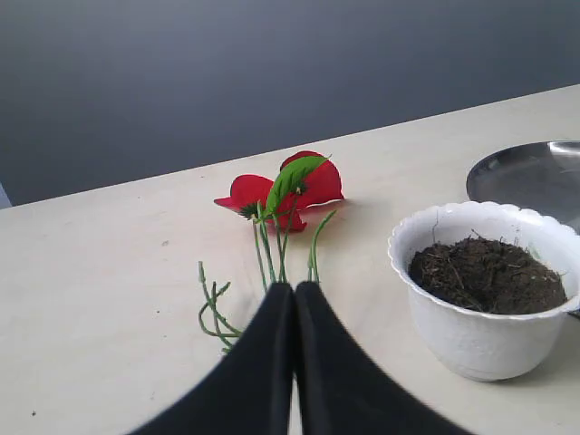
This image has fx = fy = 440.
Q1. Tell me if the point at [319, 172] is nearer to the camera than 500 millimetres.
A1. Yes.

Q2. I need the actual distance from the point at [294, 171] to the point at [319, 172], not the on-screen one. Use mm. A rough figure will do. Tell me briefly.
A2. Just about 46 millimetres.

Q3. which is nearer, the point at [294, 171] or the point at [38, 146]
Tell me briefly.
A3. the point at [294, 171]

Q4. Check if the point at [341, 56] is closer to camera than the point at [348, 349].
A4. No.

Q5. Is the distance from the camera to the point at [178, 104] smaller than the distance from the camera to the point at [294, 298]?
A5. No.

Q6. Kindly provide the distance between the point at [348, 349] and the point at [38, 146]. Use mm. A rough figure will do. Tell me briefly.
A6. Estimated: 777 millimetres.

